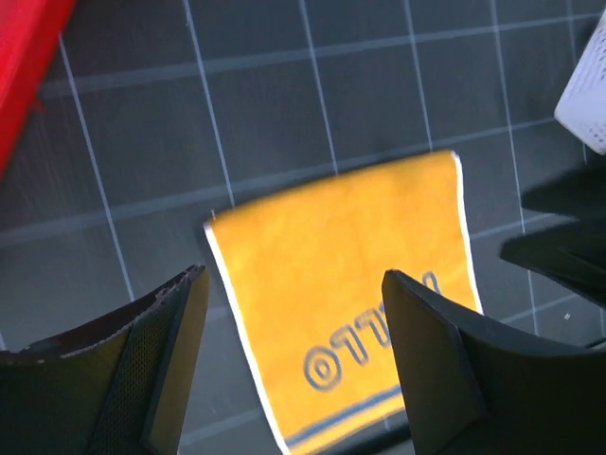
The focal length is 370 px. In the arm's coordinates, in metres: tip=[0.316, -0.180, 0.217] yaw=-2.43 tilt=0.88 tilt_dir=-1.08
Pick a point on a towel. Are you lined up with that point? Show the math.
Towel: pixel (304, 255)
Going straight down, the gripper lands at: (244, 245)
Offset right in the picture ≈ 0.056 m
Offset up in the picture ≈ -0.011 m
Picture right, in the arm's axes = (cos(yaw), sin(yaw)) = (cos(-2.43), sin(-2.43)) = (-0.757, -0.653)
Picture up, in the arm's axes = (-sin(yaw), cos(yaw)) = (0.653, -0.757)
Move = offset right × picture right + offset up × picture up = 0.056 × (-0.757, -0.653) + (-0.011) × (0.653, -0.757) = (-0.050, -0.028) m
Target = tip + move = (0.316, -0.180) + (-0.050, -0.028) = (0.266, -0.208) m
Length of the move = √((-0.050)² + (-0.028)²) = 0.057 m
Lined up (within 0.02 m)? 0.057 ≥ 0.02, so no
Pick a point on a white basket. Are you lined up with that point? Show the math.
White basket: pixel (581, 106)
Going straight down, the gripper lands at: (244, 245)
Offset right in the picture ≈ 0.354 m
Offset up in the picture ≈ 0.142 m
Picture right, in the arm's axes = (cos(yaw), sin(yaw)) = (cos(-2.43), sin(-2.43)) = (-0.757, -0.653)
Picture up, in the arm's axes = (-sin(yaw), cos(yaw)) = (0.653, -0.757)
Move = offset right × picture right + offset up × picture up = 0.354 × (-0.757, -0.653) + 0.142 × (0.653, -0.757) = (-0.175, -0.339) m
Target = tip + move = (0.316, -0.180) + (-0.175, -0.339) = (0.141, -0.519) m
Length of the move = √((-0.175)² + (-0.339)²) = 0.382 m
Lined up (within 0.02 m)? 0.382 ≥ 0.02, so no
